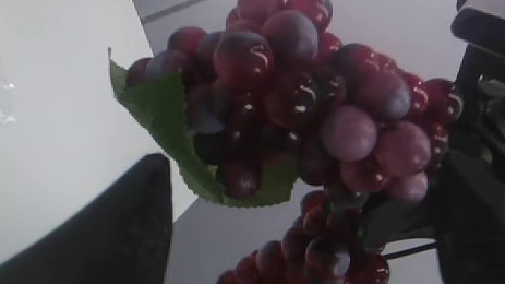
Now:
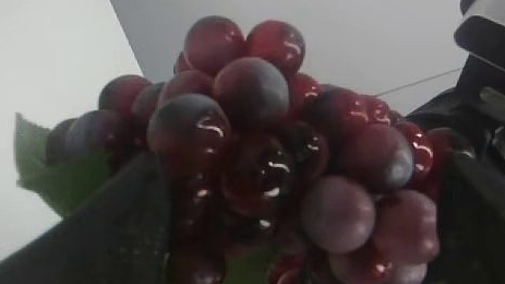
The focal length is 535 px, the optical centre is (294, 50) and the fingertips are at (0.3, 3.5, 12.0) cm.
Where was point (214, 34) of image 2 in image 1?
out of view
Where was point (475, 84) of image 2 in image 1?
[473, 74]
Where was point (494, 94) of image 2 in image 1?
[490, 82]
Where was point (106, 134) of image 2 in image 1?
[177, 67]
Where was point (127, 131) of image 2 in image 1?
[192, 66]
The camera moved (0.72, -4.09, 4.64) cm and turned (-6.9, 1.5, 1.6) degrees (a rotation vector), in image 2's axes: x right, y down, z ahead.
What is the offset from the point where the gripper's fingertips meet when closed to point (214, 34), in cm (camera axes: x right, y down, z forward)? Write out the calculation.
Match in image 1: out of view, so can't triangulate
Depth: about 16.5 cm
Right of the camera = (x - centre x) * depth / focal length = (214 - 294) * 16.5 / 535 = -2.5 cm
Down from the camera = (y - centre y) * depth / focal length = (34 - 50) * 16.5 / 535 = -0.5 cm
From the fingertips = (right, down, depth) - fingertips = (-2.5, -0.5, 16.5) - (0.3, 3.5, 12.0) = (-2.8, -4.0, 4.5) cm
Would the fingertips close on that exact spot? no
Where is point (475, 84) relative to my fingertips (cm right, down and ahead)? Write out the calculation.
Match in image 1: (473, 74)
Lens distortion: small
Corrected for the turn = (473, 74) rotated by (6.9, -1.5, -1.6) degrees = (458, 5)
Disparity in y = 5 - 84 = -79 px
Pixels from centre = 5 - 50 = -45 px
Depth = (focal length * move down - pixels from centre * move ahead) / disparity = (535 * (-4.09) - (-45) * 4.64) / (-79) = (-2188.15 - (-208.8)) / (-79) = -1979.35 / (-79) = 25.1 cm
Right of the camera = (x - centre x) * depth / focal length = (475 - 294) * 25.1 / 535 = 8.5 cm
Down from the camera = (y - centre y) * depth / focal length = (84 - 50) * 25.1 / 535 = 1.6 cm
From the fingertips = (right, down, depth) - fingertips = (8.5, 1.6, 25.1) - (0.3, 3.5, 12.0) = (8.2, -1.9, 13.1) cm
Would the fingertips close on that exact spot? no
